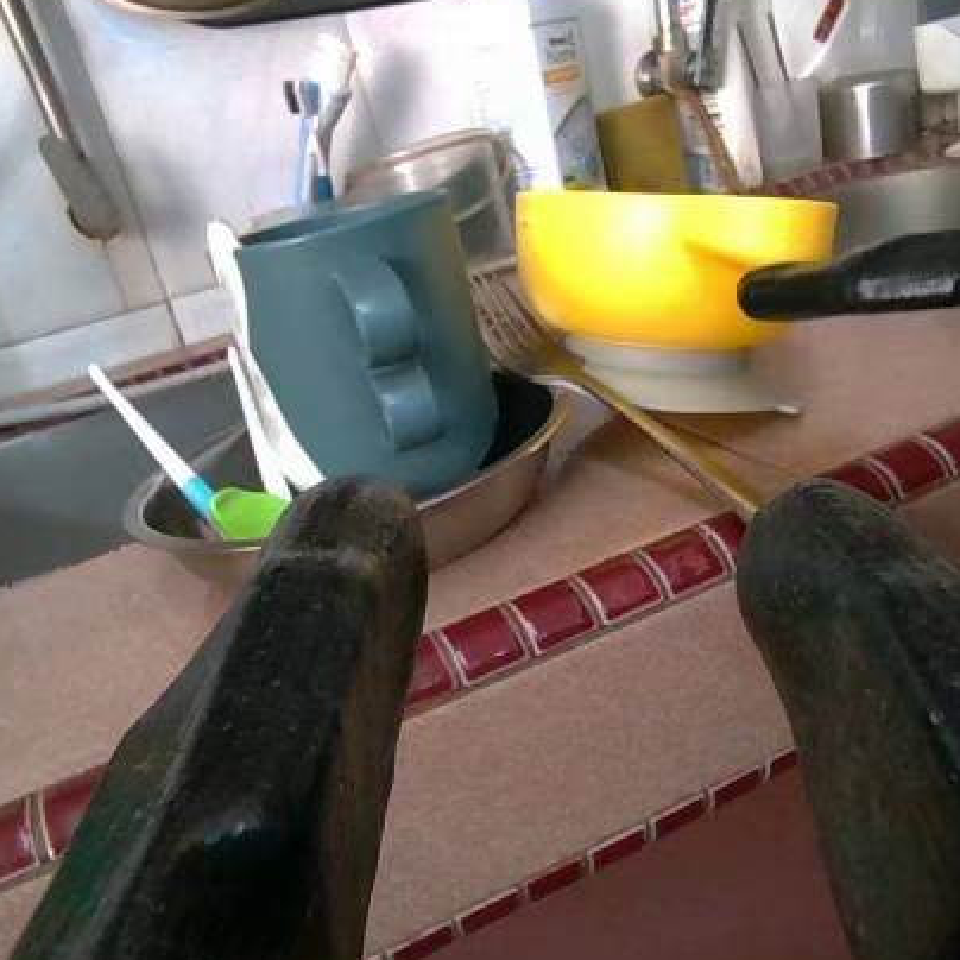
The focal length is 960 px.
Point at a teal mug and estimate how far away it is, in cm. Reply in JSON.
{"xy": [362, 317], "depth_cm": 25.4}
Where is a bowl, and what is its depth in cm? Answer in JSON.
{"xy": [628, 269], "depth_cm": 28.9}
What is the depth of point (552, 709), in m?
0.245
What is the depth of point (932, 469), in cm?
27.6
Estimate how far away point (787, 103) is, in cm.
81.4
